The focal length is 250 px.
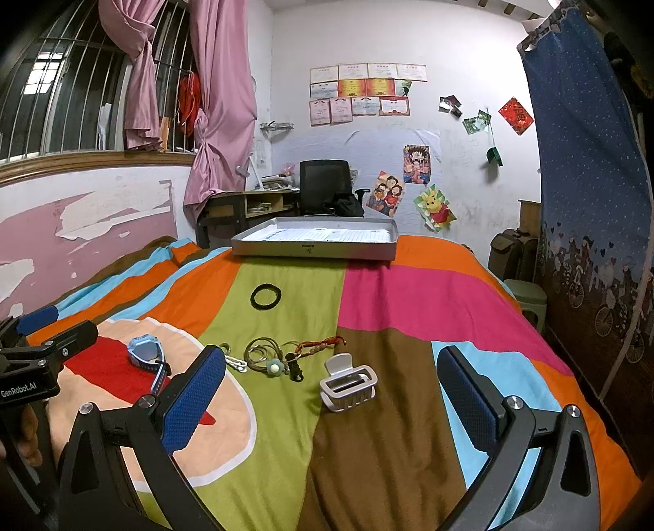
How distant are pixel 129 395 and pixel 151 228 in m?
1.14

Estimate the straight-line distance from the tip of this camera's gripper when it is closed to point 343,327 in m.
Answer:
0.24

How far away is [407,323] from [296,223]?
0.48 m

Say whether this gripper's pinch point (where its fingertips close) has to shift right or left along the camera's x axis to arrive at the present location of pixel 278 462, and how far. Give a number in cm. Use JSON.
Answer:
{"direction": "left", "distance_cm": 4.9}

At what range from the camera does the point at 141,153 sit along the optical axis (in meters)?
0.89

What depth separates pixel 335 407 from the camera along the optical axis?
24.6 cm

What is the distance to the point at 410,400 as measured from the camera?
23.2cm

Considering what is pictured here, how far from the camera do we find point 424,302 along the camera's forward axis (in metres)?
0.38

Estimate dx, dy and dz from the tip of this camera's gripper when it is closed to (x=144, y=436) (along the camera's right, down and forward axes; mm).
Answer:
(-54, 9, -84)

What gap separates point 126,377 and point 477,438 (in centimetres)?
38.8

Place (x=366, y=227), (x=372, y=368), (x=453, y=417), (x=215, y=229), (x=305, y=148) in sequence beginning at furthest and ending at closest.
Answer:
(x=305, y=148) → (x=215, y=229) → (x=366, y=227) → (x=372, y=368) → (x=453, y=417)

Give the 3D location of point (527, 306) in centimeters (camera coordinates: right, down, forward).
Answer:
(88.5, 14.1, 86.1)

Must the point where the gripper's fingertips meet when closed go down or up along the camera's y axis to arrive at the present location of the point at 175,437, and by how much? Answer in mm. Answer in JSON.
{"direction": "down", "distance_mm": 17}

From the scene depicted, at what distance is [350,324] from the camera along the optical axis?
0.37 metres

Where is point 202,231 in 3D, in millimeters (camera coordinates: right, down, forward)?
(-786, -270, 1400)

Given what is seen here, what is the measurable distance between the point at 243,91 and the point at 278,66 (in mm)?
931

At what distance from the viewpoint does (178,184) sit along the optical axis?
3.939 feet

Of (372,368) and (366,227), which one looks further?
(366,227)

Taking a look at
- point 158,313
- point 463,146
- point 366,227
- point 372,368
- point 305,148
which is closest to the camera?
point 372,368

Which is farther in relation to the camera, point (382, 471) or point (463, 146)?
point (463, 146)

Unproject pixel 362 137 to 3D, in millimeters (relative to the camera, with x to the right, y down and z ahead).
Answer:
(313, -1284, 2074)

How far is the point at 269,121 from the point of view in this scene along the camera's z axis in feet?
7.12

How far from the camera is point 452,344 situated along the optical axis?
306 mm

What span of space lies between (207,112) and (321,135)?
1157 millimetres

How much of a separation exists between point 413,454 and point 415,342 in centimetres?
16.1

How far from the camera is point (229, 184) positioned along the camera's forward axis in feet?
5.49

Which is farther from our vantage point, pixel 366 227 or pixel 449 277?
pixel 366 227
